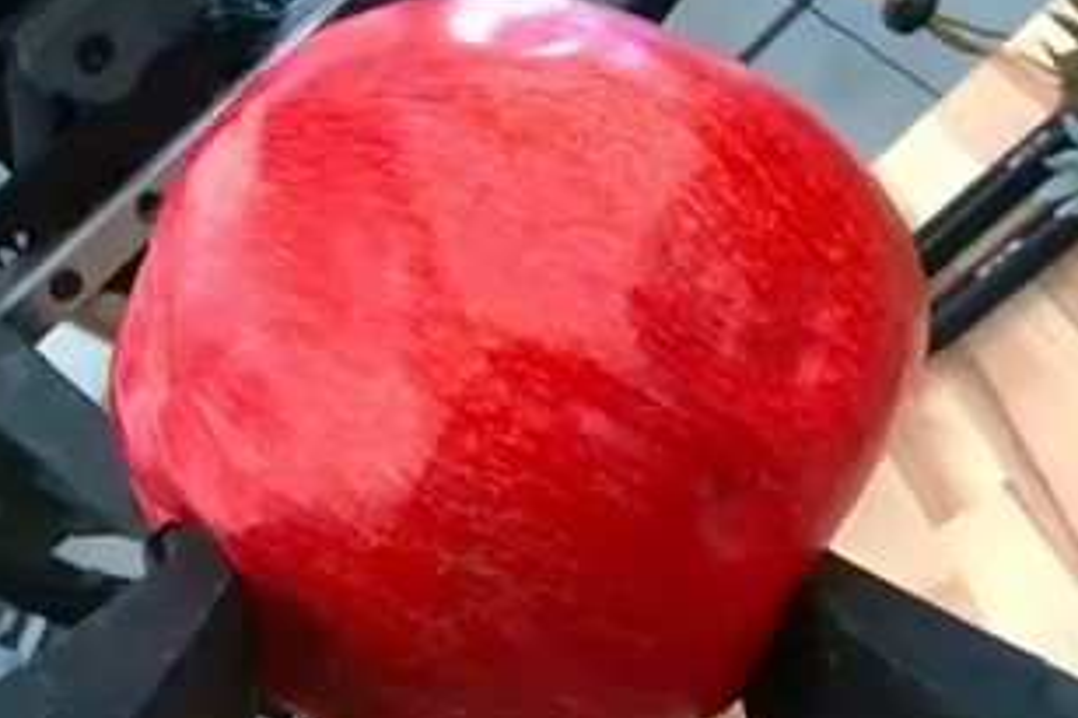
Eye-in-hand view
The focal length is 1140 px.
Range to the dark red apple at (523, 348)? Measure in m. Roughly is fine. About 0.09 metres
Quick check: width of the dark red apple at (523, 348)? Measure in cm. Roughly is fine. About 6 centimetres
